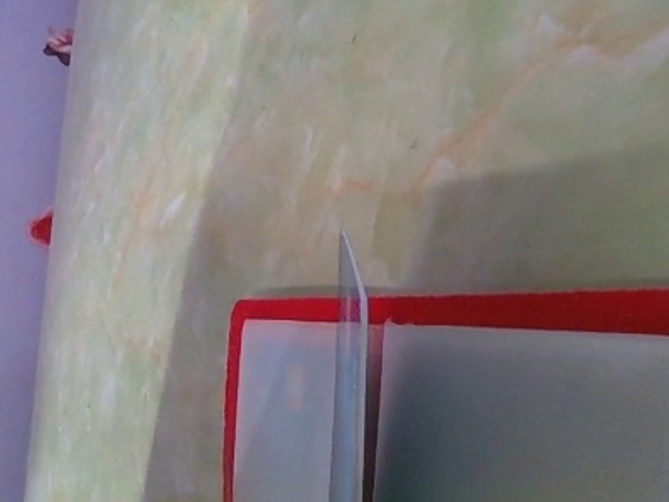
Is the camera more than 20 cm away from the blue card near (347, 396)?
No.
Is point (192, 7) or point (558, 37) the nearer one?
point (558, 37)
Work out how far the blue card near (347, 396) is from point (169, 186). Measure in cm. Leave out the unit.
17.9
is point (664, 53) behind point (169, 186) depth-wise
No.
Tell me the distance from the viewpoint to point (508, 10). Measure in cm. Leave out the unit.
12.7
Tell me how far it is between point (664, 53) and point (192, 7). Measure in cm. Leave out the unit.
23.6
